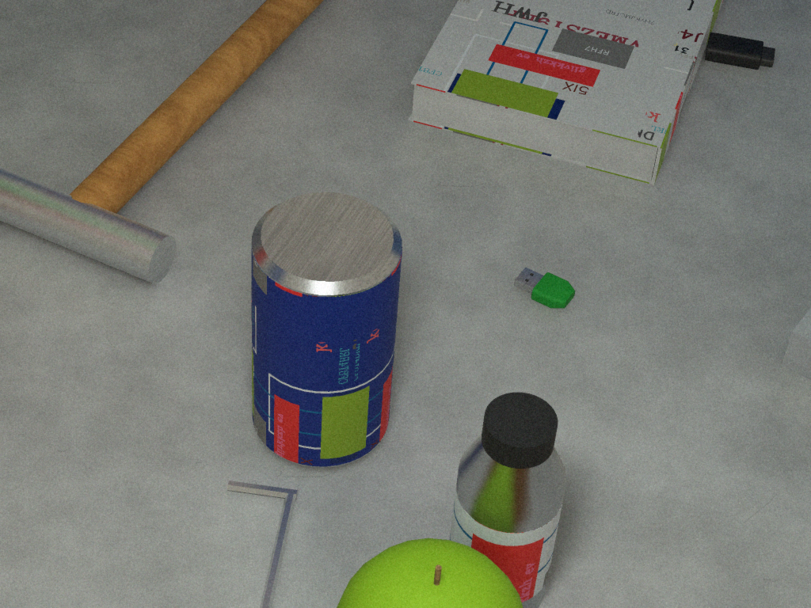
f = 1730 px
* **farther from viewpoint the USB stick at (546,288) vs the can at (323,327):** the USB stick
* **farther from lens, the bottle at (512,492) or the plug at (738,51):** the plug
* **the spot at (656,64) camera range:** 101.6 centimetres
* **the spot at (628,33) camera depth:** 103.7 centimetres
